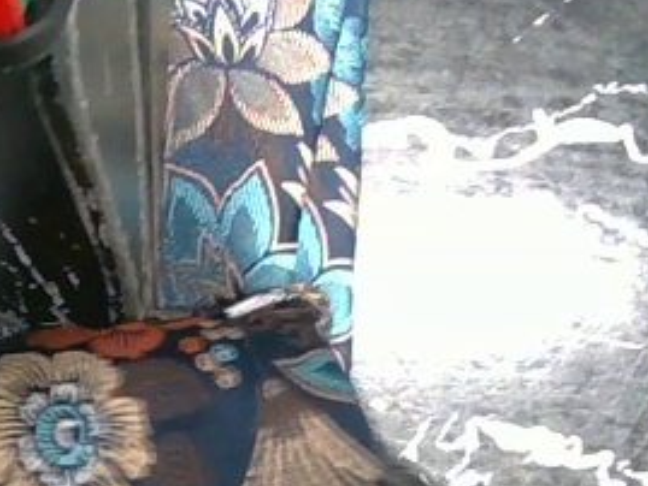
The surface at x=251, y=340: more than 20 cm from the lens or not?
No.
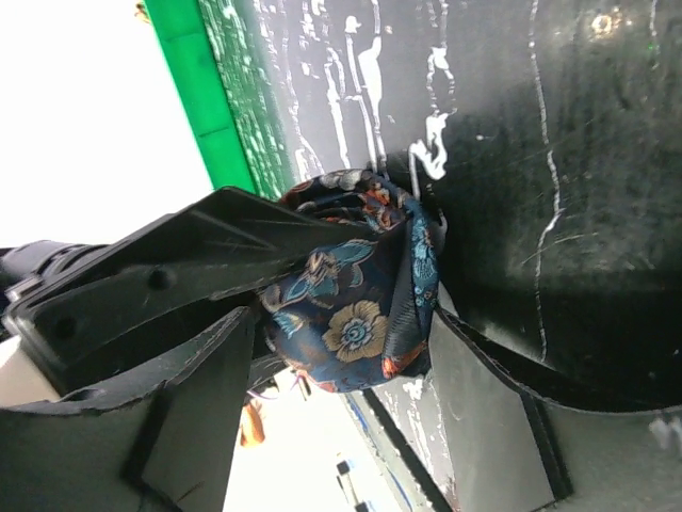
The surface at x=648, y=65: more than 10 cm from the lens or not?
No.
